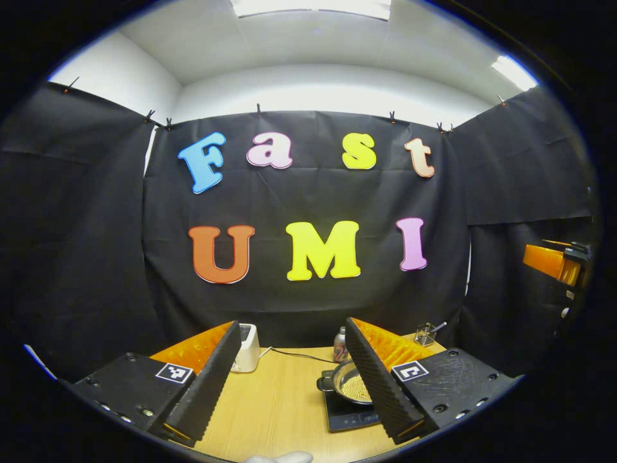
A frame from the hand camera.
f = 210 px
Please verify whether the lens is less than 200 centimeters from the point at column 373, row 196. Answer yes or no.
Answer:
yes
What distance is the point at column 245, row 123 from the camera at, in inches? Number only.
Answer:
37.4
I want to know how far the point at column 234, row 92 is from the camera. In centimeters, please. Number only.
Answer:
112.5
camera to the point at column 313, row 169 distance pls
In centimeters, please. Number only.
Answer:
96.9
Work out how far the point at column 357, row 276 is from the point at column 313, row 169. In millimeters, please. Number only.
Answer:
623
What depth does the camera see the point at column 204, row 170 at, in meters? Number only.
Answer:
0.919
